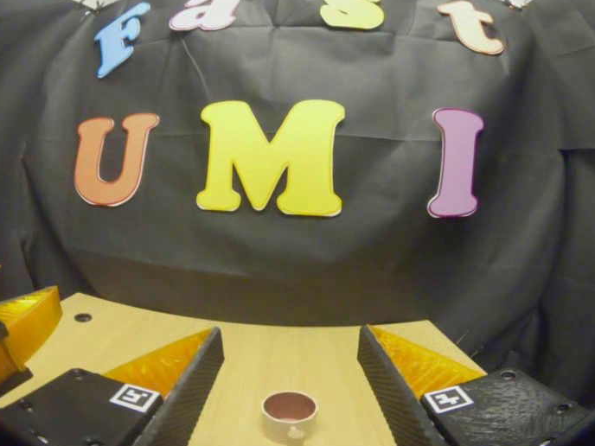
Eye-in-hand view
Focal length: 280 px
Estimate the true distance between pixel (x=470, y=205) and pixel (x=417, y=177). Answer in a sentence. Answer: I get 0.166 m.
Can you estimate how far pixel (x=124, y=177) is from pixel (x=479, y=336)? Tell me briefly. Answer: About 1.166 m, straight-line.
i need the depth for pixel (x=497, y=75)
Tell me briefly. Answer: Depth: 0.552 m.
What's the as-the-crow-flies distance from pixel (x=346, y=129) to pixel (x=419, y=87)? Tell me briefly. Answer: 0.251 m or so.
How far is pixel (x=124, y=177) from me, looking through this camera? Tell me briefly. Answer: Roughly 0.633 m.
